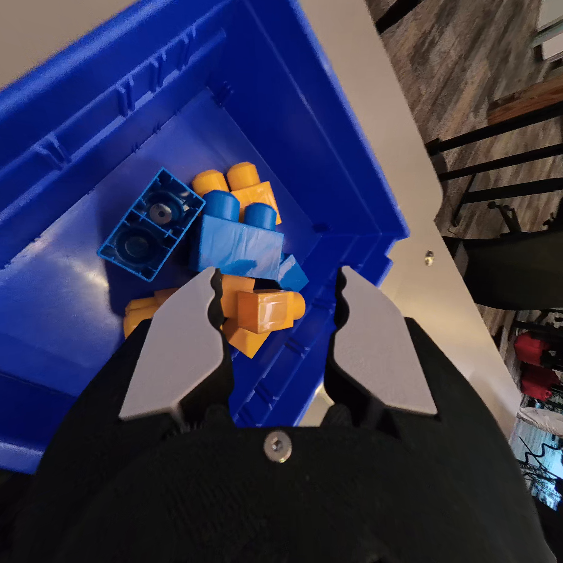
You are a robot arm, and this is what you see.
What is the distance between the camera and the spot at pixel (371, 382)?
2.6 in
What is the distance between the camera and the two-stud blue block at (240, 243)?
6.7 in
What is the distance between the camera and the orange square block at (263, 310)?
7.1 in
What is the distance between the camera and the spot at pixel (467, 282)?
37.9 in
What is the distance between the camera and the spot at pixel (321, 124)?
7.0 in
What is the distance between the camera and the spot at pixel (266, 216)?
7.2 in
